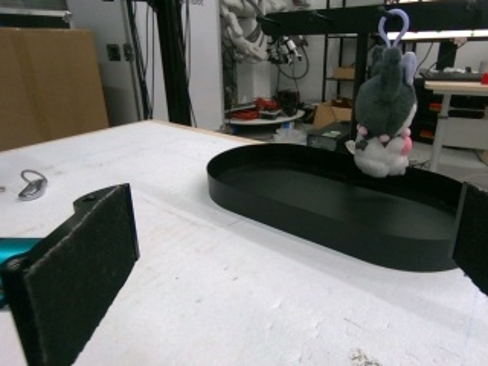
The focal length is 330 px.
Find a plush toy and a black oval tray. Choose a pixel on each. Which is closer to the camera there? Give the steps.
Plush toy: pixel (386, 99), depth ≈ 30.7 cm
Black oval tray: pixel (292, 186), depth ≈ 40.1 cm
Comparison: 30.7 < 40.1
Closer: plush toy
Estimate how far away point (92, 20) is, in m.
2.177
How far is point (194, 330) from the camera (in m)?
0.206
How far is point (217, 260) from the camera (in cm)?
27.2
